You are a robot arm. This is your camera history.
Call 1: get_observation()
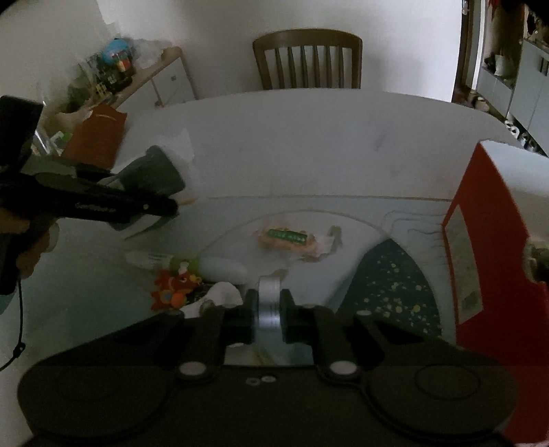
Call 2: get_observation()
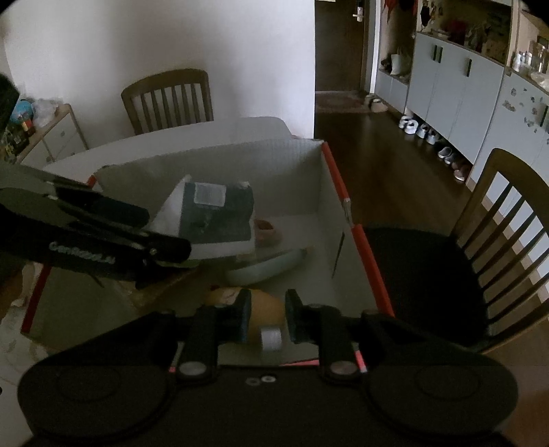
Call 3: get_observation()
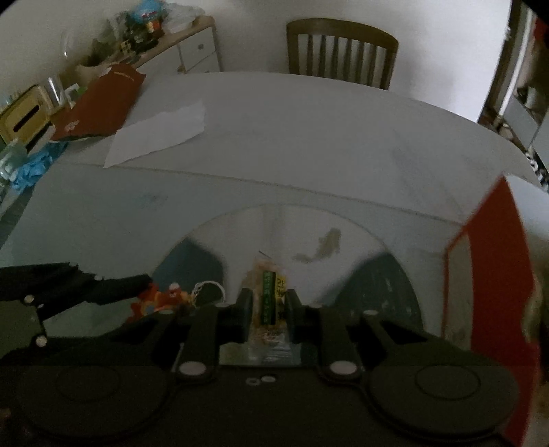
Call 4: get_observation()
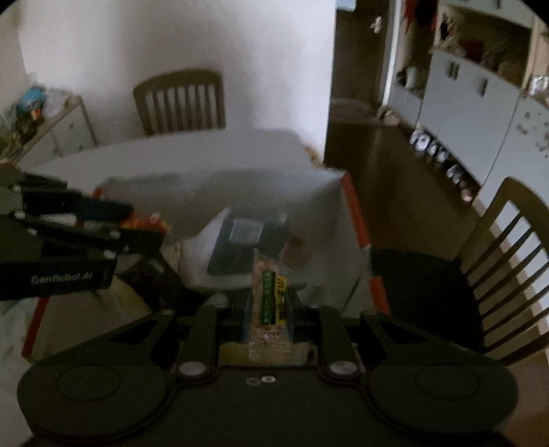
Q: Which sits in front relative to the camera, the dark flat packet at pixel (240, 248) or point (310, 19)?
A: dark flat packet at pixel (240, 248)
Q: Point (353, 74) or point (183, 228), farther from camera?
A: point (353, 74)
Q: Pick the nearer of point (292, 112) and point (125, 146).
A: point (125, 146)
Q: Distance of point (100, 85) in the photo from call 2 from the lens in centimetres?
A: 88.3
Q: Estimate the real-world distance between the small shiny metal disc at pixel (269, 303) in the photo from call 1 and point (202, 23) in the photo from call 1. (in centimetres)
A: 117.0
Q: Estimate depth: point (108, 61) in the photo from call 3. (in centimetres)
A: 59.7
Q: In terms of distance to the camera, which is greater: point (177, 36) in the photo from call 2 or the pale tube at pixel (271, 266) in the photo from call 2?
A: point (177, 36) in the photo from call 2
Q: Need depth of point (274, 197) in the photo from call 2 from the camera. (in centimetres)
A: 29.6
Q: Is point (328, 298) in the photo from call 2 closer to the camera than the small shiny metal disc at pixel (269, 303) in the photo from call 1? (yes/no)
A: no
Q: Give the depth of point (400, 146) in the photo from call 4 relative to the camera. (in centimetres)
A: 196.1
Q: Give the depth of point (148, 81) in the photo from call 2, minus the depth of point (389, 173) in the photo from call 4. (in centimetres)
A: -76.5
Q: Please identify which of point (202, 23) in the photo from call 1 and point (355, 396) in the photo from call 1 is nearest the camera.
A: point (355, 396) in the photo from call 1
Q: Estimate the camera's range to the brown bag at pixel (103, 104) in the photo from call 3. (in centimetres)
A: 37.2
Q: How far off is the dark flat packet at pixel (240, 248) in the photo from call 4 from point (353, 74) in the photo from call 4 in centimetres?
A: 288.8
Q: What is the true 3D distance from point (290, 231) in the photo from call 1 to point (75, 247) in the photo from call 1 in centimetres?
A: 30.3
